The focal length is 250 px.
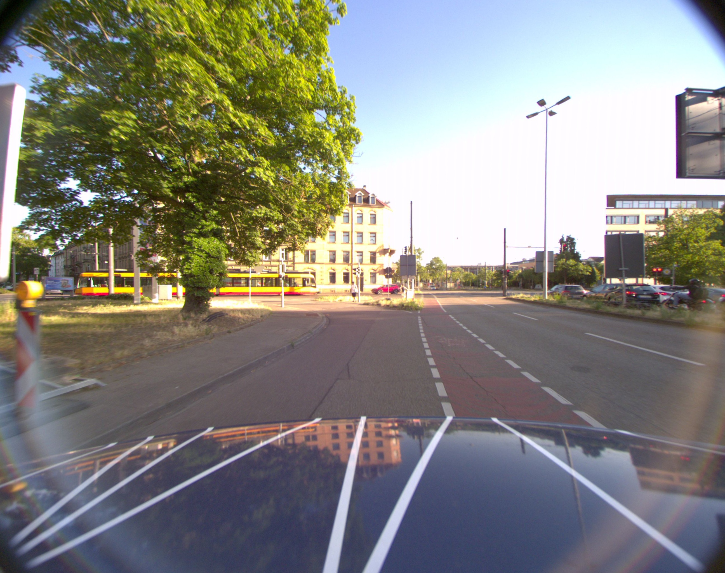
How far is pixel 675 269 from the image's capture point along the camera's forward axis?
1059 inches

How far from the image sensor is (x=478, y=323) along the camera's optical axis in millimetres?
10724

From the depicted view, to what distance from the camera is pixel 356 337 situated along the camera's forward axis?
844 cm

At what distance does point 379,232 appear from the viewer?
44694 mm

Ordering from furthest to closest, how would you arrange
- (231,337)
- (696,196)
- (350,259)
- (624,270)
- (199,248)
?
(696,196), (350,259), (624,270), (199,248), (231,337)

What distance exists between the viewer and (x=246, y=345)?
6788 mm

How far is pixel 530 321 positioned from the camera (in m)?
11.0

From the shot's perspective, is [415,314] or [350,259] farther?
[350,259]

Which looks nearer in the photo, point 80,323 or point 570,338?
point 570,338

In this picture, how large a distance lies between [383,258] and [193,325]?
38.5 m

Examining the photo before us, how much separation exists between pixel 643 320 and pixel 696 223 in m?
28.0

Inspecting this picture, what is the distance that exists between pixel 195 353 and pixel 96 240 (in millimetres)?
11003

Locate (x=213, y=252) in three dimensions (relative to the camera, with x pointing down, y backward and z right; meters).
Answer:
(-1.27, -8.80, -5.19)

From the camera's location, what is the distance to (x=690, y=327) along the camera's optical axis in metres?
7.77

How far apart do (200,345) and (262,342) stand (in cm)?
146

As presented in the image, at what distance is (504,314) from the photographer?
1331 centimetres

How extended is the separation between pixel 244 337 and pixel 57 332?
4689 mm

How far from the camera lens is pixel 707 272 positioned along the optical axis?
27.4 metres

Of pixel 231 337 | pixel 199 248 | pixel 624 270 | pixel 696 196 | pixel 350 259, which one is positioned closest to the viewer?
pixel 231 337

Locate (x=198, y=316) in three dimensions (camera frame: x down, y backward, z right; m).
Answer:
(0.95, -8.80, -5.72)

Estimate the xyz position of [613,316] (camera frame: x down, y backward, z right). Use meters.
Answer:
(1.14, -10.83, 10.62)

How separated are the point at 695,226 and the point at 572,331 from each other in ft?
104

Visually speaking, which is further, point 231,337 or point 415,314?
point 415,314
